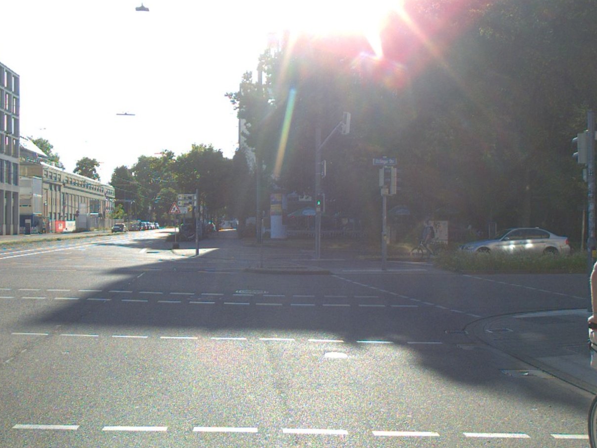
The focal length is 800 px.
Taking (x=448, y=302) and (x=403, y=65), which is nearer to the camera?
(x=448, y=302)

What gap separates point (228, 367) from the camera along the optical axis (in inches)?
350

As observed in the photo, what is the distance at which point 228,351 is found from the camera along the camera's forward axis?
1002 cm

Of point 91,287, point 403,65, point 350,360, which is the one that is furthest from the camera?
point 403,65

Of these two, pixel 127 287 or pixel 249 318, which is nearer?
pixel 249 318

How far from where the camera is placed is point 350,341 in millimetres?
11287

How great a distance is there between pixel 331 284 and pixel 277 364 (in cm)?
1192

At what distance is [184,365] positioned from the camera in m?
8.91

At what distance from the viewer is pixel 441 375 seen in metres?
8.93

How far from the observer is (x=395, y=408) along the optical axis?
7.20 meters

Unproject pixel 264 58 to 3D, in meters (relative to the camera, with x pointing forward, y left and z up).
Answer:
(51.22, 2.16, 10.13)

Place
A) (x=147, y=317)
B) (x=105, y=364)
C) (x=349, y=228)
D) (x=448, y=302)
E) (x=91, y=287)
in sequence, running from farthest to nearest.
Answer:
1. (x=349, y=228)
2. (x=91, y=287)
3. (x=448, y=302)
4. (x=147, y=317)
5. (x=105, y=364)

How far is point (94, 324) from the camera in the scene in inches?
486

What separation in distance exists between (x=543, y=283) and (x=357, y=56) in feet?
83.3

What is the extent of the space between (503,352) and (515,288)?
978 cm

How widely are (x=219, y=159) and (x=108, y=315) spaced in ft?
210

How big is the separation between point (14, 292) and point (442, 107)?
99.2ft

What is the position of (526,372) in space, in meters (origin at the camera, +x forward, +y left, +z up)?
(9.30, -2.61, -1.63)

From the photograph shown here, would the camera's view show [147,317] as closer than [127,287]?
Yes

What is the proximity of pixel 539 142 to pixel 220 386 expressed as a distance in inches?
1562

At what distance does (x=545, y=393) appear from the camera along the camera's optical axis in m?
8.06

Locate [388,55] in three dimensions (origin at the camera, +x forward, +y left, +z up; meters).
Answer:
(44.43, -4.92, 8.85)

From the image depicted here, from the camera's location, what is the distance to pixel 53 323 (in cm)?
1222
